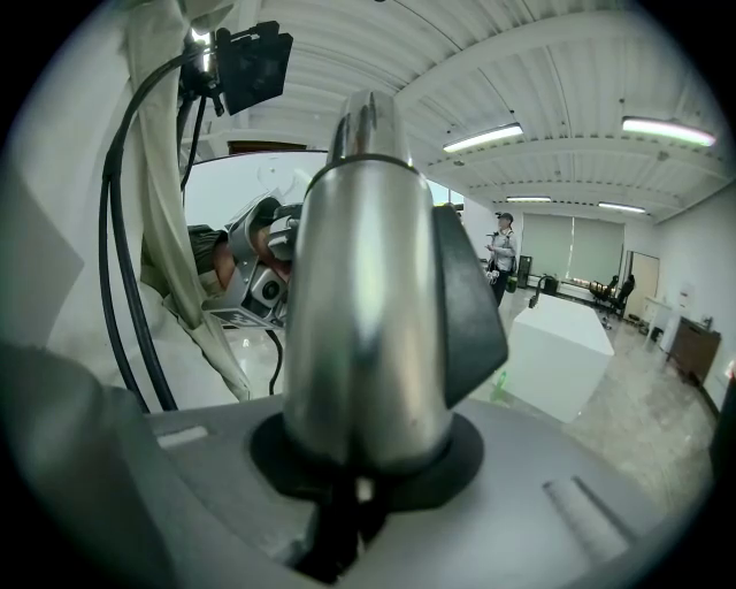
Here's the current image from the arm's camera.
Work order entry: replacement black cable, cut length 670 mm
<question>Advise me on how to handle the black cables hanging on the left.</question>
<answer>Move them gently without pulling or sharply bending them, and keep them clear of moving parts.</answer>
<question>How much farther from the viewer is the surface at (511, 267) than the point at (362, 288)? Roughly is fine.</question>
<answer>From the viewpoint, the surface at (511, 267) is farther than the point at (362, 288) by approximately 201cm.</answer>
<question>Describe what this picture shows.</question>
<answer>A fisheye view shows a shiny metal cylinder on a grey base up close, with cables and a draped pale cloth on the left and, on the right, a bright white room with a white box-shaped table and a person standing in the background.</answer>
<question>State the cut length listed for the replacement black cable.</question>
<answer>670 mm</answer>
